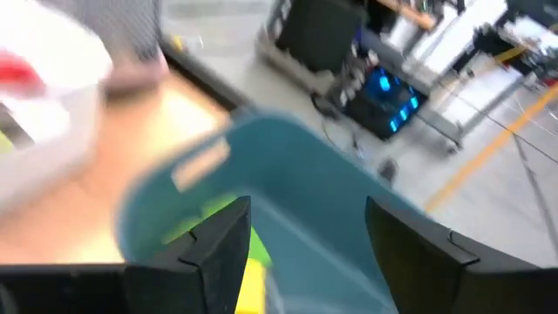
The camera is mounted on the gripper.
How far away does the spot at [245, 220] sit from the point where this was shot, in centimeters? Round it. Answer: 9cm
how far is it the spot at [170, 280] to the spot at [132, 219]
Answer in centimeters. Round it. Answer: 10cm
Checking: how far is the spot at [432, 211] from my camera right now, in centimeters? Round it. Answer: 193cm
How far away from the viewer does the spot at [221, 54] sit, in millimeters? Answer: 2156mm
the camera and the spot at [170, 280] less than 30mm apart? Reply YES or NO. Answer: NO
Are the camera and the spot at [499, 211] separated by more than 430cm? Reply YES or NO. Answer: NO
